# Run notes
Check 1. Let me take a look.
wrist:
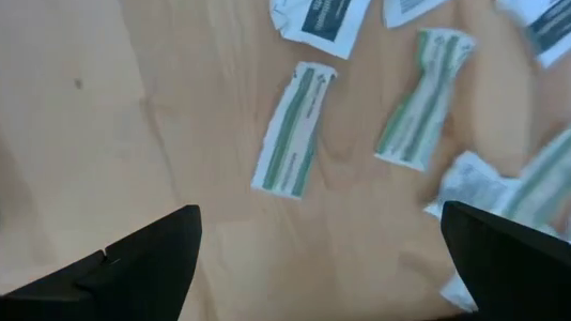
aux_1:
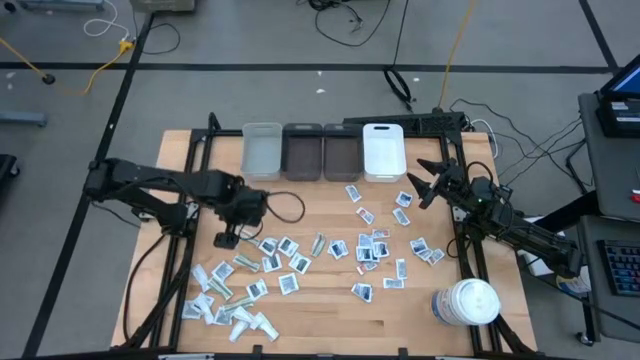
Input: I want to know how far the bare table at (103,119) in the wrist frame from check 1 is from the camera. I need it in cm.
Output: 20.7 cm
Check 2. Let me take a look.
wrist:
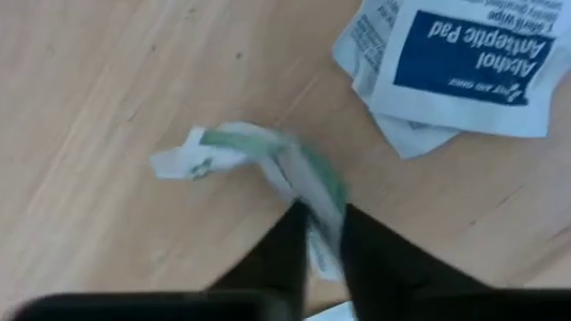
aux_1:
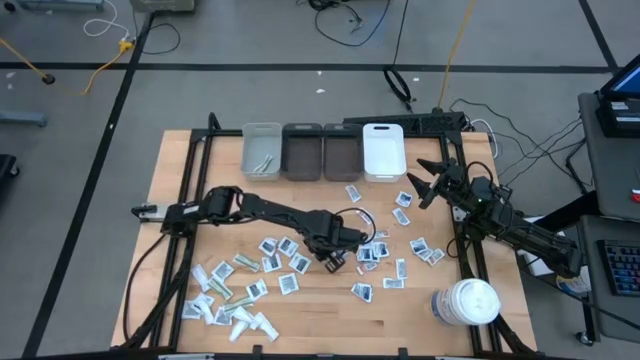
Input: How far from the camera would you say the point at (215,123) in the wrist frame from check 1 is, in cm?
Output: 21.2 cm
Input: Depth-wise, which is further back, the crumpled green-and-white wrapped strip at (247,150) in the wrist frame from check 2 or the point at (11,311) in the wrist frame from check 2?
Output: the point at (11,311) in the wrist frame from check 2
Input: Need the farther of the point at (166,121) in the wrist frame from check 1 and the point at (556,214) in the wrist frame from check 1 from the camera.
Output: the point at (556,214) in the wrist frame from check 1
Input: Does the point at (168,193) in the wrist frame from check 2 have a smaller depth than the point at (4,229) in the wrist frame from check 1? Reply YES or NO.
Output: YES
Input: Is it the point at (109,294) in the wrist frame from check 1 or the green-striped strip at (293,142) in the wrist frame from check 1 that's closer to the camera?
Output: the point at (109,294) in the wrist frame from check 1
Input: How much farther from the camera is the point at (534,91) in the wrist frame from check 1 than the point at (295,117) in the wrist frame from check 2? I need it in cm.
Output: 11.8 cm
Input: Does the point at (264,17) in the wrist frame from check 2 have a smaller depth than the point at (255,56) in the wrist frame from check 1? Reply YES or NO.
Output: YES
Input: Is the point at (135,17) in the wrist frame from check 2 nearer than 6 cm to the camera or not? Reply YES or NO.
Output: NO
